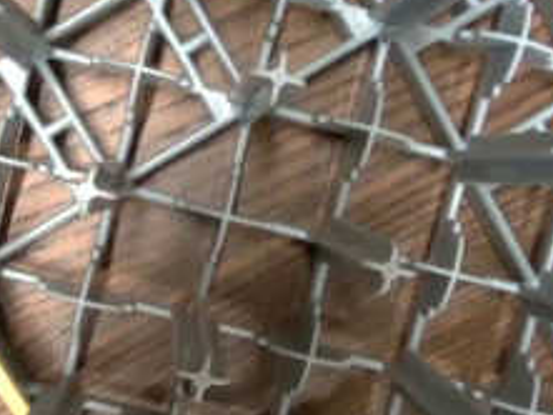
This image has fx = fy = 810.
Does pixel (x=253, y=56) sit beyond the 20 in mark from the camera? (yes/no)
No.
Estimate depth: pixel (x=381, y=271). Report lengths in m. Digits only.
0.201
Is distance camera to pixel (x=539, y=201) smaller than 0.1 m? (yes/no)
No.
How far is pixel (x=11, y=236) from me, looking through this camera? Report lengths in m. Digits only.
0.273
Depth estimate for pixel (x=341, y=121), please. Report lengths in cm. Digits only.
27.0
